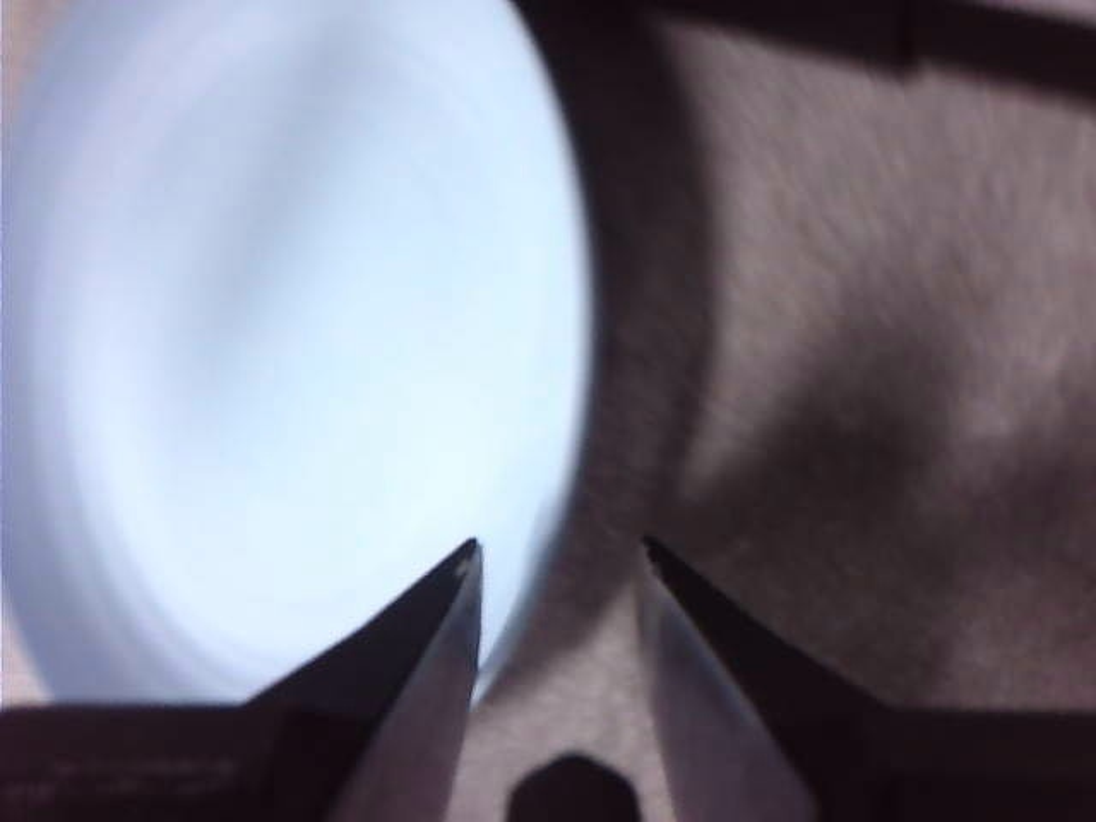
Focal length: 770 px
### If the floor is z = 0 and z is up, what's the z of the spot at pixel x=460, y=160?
Its height is 0.0 cm.

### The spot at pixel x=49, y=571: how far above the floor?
Its height is 1.5 cm.

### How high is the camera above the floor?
It's 12.5 cm up.

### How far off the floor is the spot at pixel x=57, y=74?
Its height is 1.8 cm.

